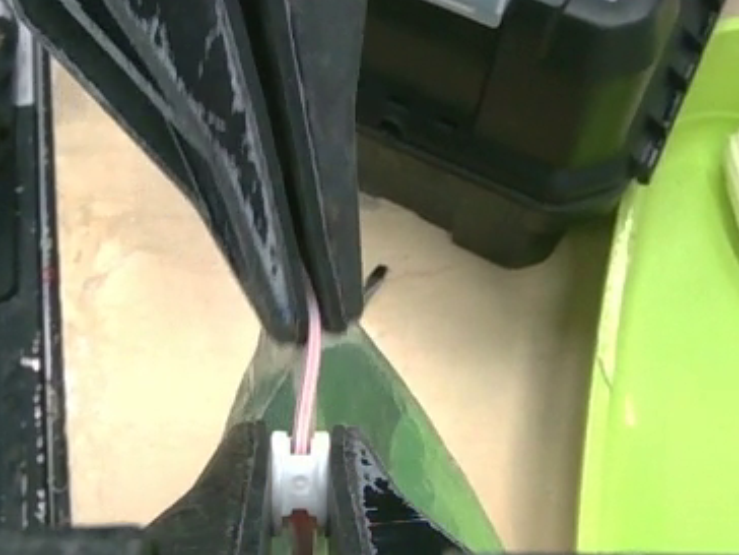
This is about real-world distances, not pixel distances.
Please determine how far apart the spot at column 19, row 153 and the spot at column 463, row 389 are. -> 11.7 inches
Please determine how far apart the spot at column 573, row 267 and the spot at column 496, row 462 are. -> 4.7 inches
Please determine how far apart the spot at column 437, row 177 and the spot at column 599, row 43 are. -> 4.5 inches
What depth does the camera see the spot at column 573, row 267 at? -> 19.8 inches
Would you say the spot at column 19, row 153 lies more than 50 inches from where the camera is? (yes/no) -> no
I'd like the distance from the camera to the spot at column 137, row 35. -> 4.2 inches
